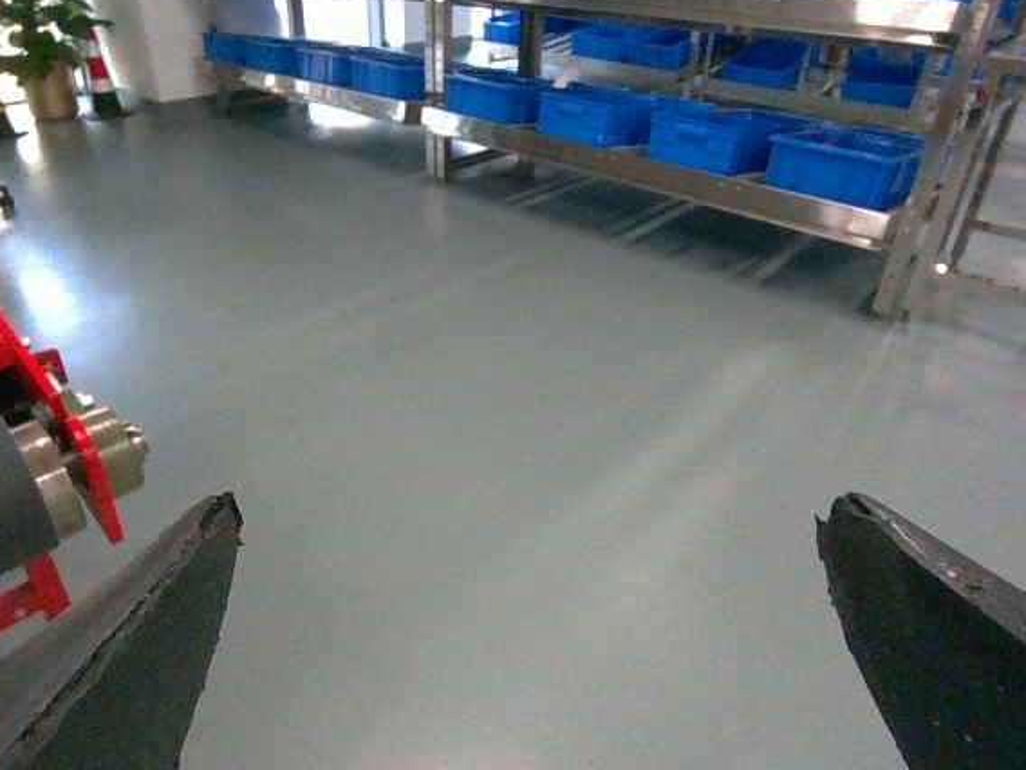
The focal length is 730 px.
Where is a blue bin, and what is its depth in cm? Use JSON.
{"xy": [848, 165], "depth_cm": 208.6}
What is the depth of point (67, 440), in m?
0.500
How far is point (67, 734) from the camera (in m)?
0.062
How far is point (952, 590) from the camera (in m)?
0.079
